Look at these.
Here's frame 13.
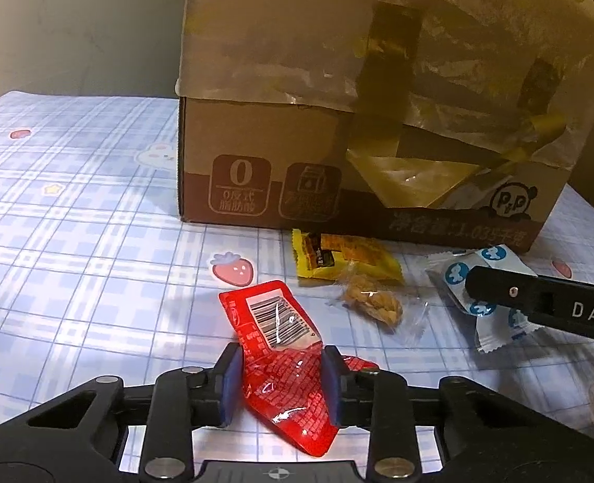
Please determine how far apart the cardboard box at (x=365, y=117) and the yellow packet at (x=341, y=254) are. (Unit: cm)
roughly 8.6 cm
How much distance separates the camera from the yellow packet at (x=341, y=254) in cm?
roughly 24.2 cm
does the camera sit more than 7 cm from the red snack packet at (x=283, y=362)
yes
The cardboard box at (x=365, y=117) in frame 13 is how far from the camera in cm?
roughly 22.0 cm
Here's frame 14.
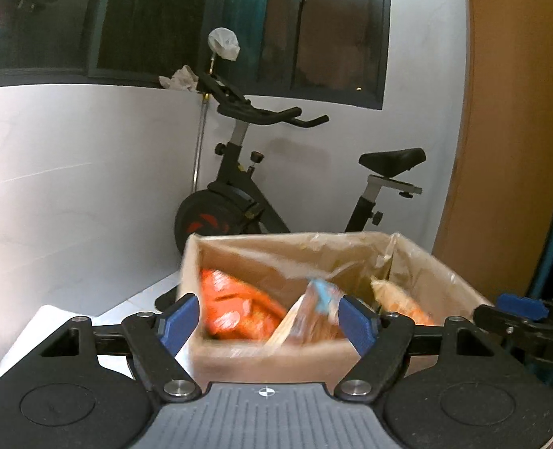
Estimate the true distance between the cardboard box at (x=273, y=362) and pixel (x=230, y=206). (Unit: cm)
roughly 104.0 cm
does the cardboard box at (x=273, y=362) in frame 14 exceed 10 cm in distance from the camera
yes
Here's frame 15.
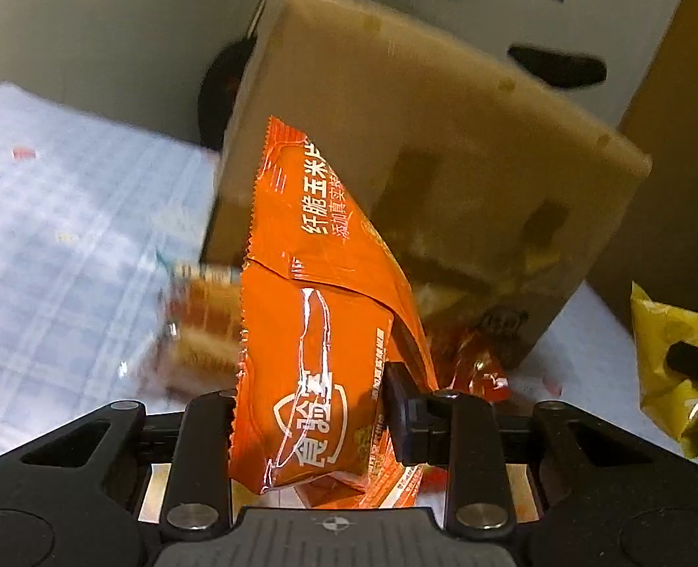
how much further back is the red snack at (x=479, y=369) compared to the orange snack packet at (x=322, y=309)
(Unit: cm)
roughly 19.9 cm
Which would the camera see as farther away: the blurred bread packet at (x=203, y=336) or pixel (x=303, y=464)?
the blurred bread packet at (x=203, y=336)
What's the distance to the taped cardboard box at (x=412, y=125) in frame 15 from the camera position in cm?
roughly 25.3 cm
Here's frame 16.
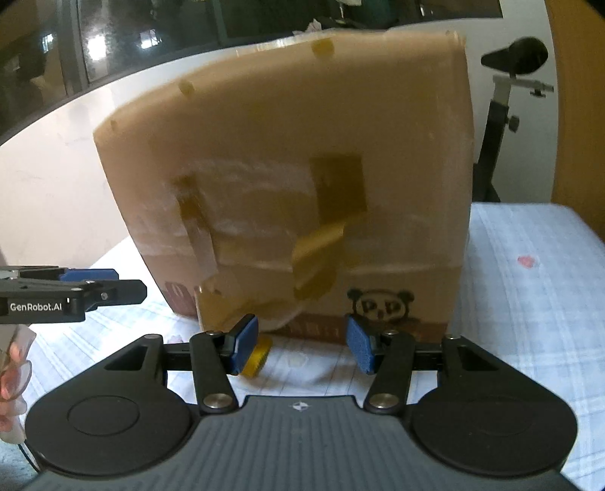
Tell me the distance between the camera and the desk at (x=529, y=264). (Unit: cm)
roughly 24.7 cm
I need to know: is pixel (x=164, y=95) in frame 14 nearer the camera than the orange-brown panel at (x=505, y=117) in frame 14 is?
no
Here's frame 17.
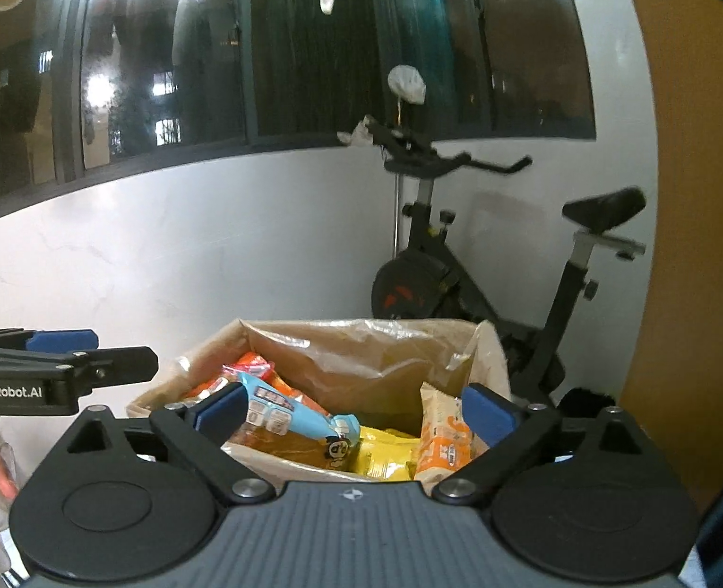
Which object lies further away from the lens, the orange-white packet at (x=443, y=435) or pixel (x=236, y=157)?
pixel (x=236, y=157)
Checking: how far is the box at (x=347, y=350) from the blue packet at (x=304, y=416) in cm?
roughly 13.3 cm
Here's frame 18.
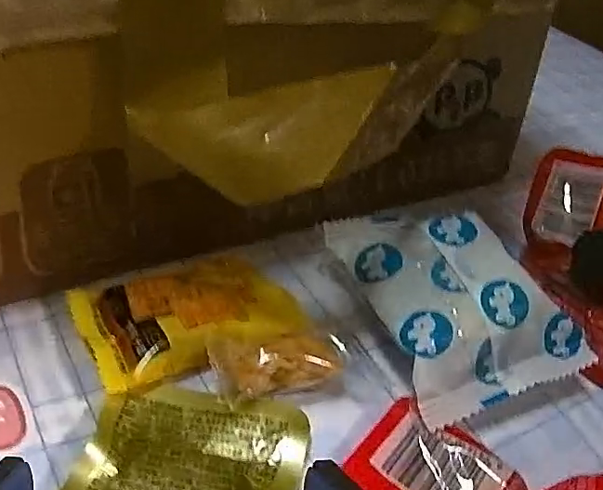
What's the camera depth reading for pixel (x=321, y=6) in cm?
roughly 20.9 cm
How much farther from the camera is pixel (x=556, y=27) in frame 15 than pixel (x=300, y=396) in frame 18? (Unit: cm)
94.0 cm
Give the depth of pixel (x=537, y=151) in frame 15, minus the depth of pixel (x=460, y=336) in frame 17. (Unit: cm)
-10.1 cm
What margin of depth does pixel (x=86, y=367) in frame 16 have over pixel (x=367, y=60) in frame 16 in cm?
roughly 14.3 cm
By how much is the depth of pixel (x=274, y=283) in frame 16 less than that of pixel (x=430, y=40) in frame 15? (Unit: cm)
3.1 cm
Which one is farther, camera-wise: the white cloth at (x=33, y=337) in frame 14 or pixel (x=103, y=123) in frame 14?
pixel (x=103, y=123) in frame 14
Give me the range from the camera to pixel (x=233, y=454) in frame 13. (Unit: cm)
roughly 14.1 cm
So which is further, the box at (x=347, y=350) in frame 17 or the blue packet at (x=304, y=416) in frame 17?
the box
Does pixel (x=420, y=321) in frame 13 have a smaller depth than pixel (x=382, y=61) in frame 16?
no
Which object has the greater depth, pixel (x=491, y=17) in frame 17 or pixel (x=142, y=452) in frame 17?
pixel (x=491, y=17) in frame 17
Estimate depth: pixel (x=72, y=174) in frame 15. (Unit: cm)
roughly 38.2 cm
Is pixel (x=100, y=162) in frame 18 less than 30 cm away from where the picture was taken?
yes
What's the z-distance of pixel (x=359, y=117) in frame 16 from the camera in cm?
roughly 12.4 cm
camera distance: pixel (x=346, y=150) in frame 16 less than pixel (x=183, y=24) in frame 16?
yes
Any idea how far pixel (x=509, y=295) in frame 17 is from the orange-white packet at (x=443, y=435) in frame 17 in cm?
roughly 113.8 cm
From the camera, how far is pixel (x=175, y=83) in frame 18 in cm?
roughly 19.3 cm
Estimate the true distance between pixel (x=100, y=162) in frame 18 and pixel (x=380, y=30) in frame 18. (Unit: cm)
roughly 10.2 cm
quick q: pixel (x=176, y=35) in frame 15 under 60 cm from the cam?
no
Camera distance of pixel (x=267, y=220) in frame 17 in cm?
roughly 129.3 cm
